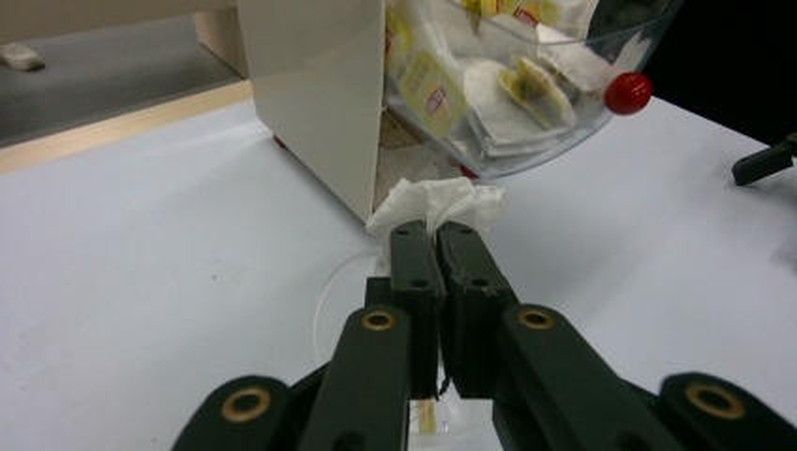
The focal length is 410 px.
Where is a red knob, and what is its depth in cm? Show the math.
Position in the image: (628, 91)
Endpoints: (627, 72), (627, 113)
Apparent span = 113 - 72 = 41 px
Real span ≈ 1.6 cm
Depth = focal length × real span / apparent span = 410 × 1.6 / 41 = 16.0 cm
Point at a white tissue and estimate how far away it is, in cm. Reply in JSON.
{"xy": [433, 202], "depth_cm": 12.7}
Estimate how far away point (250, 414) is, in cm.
5.4
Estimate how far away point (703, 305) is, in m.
0.265
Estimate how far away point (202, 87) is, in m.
1.683
